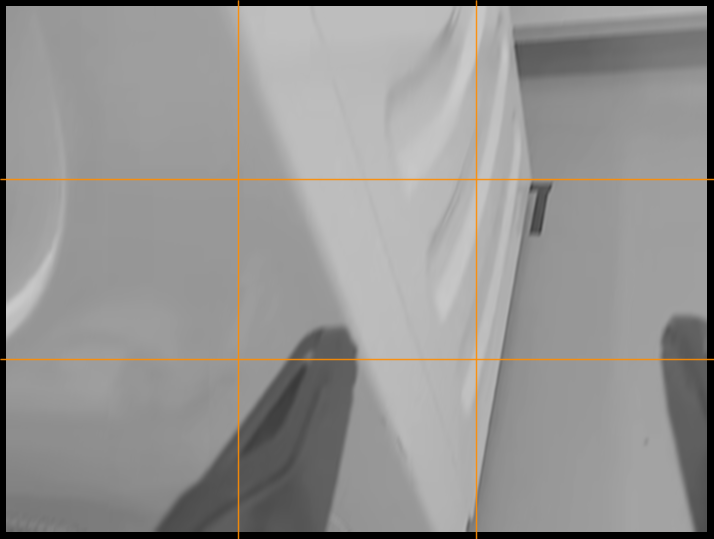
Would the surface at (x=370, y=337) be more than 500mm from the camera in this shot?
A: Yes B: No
B
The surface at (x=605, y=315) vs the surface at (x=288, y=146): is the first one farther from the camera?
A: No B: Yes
B
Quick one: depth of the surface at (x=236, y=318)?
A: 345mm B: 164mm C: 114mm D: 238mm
A
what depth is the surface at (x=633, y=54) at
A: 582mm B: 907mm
B
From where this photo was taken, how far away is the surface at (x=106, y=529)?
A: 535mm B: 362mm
A
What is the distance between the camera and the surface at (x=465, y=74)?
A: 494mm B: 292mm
A
